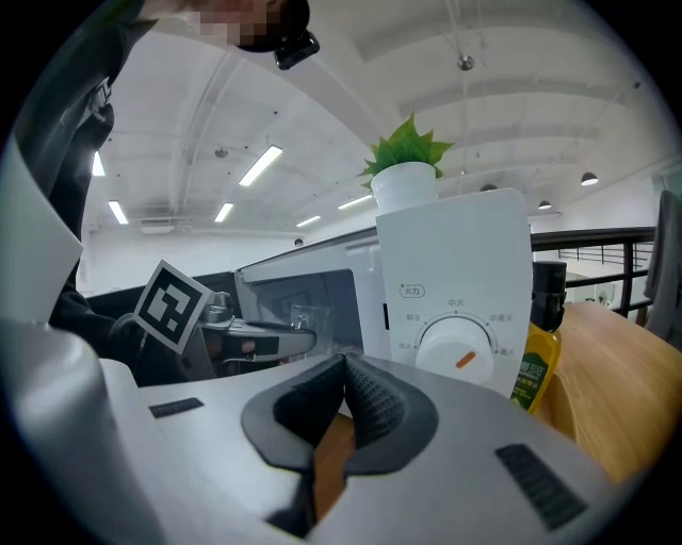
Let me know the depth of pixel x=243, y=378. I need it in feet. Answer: Pixel x=243, y=378 lies at roughly 0.2 feet from the camera.
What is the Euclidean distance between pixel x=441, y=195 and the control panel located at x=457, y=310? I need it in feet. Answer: The direct distance between pixel x=441, y=195 and the control panel located at x=457, y=310 works out to 22.0 feet.
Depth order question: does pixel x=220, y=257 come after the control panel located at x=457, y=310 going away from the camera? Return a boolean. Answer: true
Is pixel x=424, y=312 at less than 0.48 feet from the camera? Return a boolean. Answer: true
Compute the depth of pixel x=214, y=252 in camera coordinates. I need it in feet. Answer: The camera sees pixel x=214, y=252 at a depth of 15.6 feet.
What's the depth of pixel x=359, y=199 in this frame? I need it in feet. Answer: The distance between the lens and pixel x=359, y=199 is 16.4 feet.
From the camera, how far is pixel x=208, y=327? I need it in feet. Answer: Along the camera's viewing axis, pixel x=208, y=327 is 0.4 feet out.
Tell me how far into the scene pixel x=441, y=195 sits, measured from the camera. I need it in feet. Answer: Seen from the camera, pixel x=441, y=195 lies at a depth of 16.5 feet.
